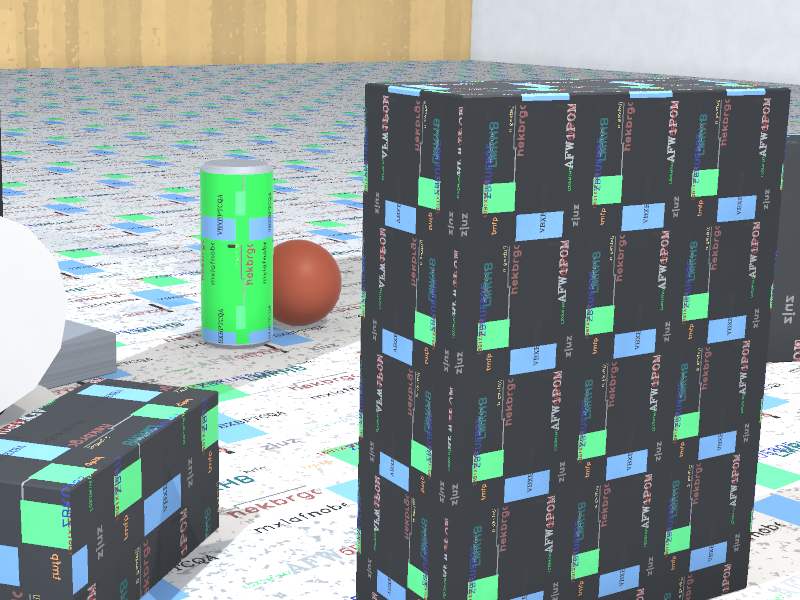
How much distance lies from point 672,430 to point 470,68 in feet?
14.268

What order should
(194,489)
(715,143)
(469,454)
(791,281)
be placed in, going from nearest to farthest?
1. (469,454)
2. (715,143)
3. (194,489)
4. (791,281)

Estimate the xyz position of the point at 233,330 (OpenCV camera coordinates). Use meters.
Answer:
(-0.121, 0.022, 0.970)

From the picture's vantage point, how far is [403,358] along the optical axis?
1.687ft

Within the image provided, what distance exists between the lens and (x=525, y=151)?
48.3 cm

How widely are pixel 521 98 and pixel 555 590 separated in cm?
19.8

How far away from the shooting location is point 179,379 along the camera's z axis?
899 mm

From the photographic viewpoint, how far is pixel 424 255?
494mm

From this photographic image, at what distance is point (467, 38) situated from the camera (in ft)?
17.730

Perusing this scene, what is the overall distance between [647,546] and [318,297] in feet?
1.641

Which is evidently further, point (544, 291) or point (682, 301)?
point (682, 301)

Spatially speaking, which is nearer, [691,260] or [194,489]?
[691,260]

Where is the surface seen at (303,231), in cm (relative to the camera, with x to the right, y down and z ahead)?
(-10.6, -7.5, 146.4)

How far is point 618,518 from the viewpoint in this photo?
1.793ft

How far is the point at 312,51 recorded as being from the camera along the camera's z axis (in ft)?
16.067

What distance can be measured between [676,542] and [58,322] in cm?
33.0

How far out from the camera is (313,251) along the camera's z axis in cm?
102.6
